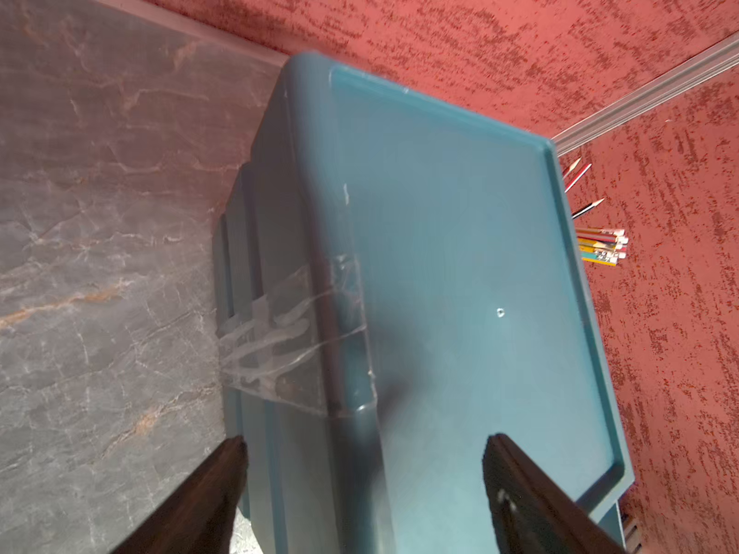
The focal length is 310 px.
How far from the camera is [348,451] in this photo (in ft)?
0.307

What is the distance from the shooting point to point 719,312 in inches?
20.57

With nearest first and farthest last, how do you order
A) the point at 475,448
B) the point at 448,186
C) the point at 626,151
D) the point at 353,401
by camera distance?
the point at 353,401 < the point at 475,448 < the point at 448,186 < the point at 626,151

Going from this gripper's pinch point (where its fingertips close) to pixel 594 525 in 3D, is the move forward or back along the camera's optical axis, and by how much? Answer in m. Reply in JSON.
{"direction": "back", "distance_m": 0.033}

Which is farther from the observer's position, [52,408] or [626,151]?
[626,151]

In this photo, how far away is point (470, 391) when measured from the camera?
0.131m

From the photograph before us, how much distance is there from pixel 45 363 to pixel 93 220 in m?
0.105

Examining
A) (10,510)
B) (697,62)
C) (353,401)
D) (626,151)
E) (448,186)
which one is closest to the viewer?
(353,401)

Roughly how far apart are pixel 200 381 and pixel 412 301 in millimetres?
231

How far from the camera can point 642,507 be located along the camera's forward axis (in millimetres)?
614

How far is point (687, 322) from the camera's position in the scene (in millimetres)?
555

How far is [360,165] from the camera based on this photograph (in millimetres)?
120

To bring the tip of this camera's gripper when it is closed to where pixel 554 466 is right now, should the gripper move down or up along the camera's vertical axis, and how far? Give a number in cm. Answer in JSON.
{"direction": "down", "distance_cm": 3.7}

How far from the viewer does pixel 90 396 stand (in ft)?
0.745

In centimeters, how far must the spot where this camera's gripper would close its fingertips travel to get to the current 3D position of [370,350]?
2.8

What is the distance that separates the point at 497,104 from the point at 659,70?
27.1 cm

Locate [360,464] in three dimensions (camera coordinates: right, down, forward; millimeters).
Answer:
(-3, 53, 94)

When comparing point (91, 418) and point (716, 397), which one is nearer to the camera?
point (91, 418)

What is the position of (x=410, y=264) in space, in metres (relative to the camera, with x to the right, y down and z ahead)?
(0.016, -0.005, 0.125)

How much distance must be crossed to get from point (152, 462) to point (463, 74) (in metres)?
0.585

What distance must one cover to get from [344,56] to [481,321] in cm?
41.3

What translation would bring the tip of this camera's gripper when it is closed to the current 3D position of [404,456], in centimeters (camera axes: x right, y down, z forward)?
(1.3, 0.8, 1.2)

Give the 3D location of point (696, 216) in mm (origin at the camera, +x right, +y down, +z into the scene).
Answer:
(562, -98, 542)

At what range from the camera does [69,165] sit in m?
0.245

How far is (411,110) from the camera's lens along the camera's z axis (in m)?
0.142

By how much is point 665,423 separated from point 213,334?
777mm

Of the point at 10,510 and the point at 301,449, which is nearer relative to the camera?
the point at 301,449
